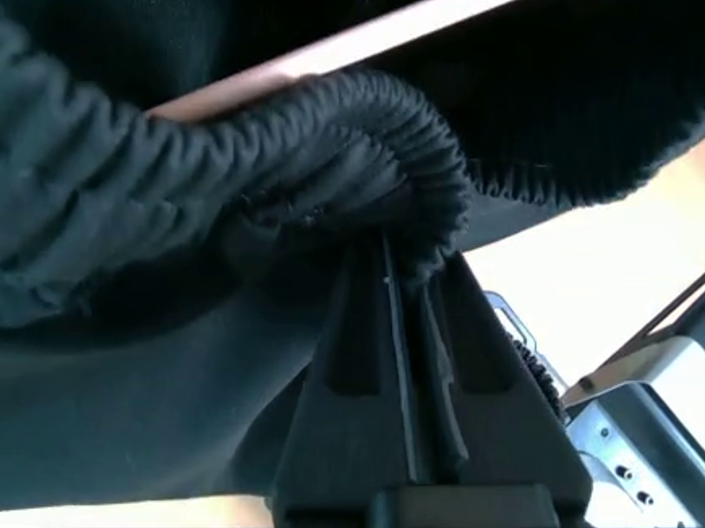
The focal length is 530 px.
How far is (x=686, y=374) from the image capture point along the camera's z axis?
14.74 inches

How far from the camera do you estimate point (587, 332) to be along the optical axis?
1.296 metres

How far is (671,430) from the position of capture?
0.386 metres

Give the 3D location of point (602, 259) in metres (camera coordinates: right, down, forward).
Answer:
(0.628, -0.011, 1.309)

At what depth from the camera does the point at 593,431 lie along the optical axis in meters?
0.392

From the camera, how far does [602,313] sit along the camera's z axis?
130.4cm

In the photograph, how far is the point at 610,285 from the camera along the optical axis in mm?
1309

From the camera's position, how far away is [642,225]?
132.9 cm

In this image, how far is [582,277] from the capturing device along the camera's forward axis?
1.300 meters

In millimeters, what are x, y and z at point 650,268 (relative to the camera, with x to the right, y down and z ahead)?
(764, 10, 1328)

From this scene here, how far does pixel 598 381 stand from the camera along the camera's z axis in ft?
1.327

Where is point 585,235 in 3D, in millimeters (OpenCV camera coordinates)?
(586, -72, 1305)

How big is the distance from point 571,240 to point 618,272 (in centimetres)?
15.1

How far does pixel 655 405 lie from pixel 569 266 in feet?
3.181
